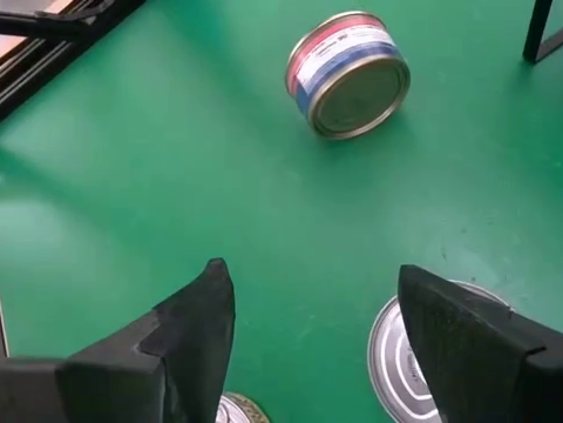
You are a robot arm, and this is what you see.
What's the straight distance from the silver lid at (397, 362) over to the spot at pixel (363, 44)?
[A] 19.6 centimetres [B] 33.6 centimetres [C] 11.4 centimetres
[A]
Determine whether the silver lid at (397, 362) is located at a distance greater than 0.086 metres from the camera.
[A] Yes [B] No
[A]
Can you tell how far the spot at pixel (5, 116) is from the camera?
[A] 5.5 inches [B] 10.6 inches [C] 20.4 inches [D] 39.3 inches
[C]
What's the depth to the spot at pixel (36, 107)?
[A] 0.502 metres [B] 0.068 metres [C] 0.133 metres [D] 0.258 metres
[A]
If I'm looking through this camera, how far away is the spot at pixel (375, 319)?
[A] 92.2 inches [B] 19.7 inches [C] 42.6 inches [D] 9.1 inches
[D]
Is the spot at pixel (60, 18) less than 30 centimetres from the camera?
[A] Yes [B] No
[B]
